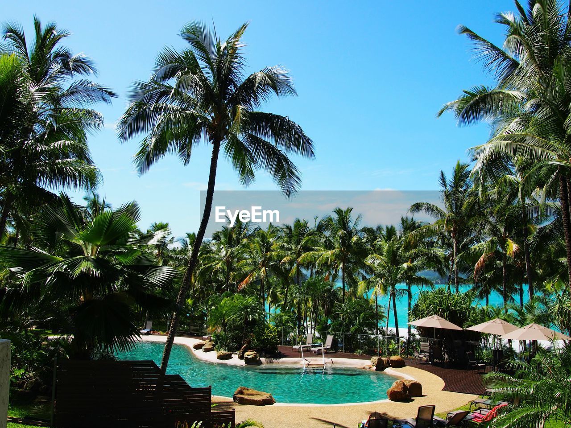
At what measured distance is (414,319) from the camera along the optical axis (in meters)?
21.3

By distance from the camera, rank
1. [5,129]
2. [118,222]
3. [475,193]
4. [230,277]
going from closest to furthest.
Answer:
[118,222] < [5,129] < [475,193] < [230,277]

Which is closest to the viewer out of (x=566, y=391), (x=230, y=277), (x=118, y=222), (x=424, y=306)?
(x=566, y=391)

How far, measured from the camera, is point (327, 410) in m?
11.7

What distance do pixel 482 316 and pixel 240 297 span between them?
13.0 m

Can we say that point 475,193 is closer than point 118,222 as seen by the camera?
No

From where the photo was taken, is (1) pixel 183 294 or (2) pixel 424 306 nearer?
(1) pixel 183 294

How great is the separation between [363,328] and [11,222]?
21.9 metres

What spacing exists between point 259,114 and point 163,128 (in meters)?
2.83

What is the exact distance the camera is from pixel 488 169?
13.3 metres

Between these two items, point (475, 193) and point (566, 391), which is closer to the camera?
point (566, 391)

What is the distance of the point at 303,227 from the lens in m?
36.9

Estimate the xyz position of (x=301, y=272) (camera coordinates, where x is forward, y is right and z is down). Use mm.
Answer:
(37656, 1426, 5241)

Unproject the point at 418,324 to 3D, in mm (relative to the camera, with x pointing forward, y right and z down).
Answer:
(17766, 5637, 4708)

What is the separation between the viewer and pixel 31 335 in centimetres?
1159

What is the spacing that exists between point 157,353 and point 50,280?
1980 cm

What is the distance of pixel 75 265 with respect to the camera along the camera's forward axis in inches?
305

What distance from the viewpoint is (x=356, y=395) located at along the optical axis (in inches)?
606

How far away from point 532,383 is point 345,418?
537 centimetres

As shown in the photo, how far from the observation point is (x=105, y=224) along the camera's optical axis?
8281mm

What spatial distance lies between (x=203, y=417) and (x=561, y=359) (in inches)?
276

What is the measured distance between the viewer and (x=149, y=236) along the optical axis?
10672mm

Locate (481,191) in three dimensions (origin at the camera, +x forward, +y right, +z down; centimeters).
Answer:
(1619, 757, -89)
